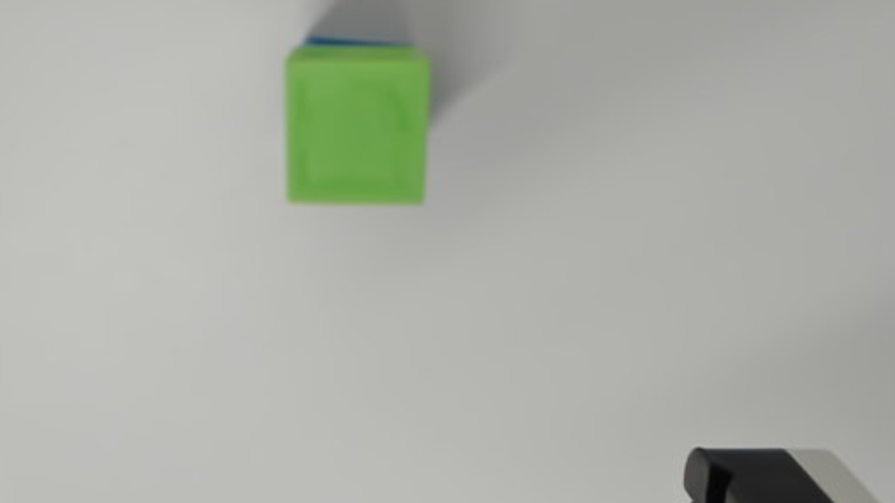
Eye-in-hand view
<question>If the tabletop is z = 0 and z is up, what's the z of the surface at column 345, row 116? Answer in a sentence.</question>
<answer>Its height is 10.2 cm.</answer>
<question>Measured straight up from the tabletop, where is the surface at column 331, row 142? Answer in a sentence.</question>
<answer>Its height is 10.3 cm.</answer>
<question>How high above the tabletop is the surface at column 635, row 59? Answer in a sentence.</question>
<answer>It's 0.0 cm up.</answer>
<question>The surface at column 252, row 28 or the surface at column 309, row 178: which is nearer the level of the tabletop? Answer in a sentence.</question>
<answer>It's the surface at column 252, row 28.</answer>
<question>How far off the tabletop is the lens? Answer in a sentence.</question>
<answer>It's 43.6 cm up.</answer>
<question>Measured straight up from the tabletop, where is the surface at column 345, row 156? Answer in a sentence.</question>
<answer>It's 10.2 cm up.</answer>
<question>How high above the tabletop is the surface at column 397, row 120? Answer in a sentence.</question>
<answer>It's 10.2 cm up.</answer>
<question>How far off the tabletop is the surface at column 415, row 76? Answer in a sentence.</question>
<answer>Its height is 10.0 cm.</answer>
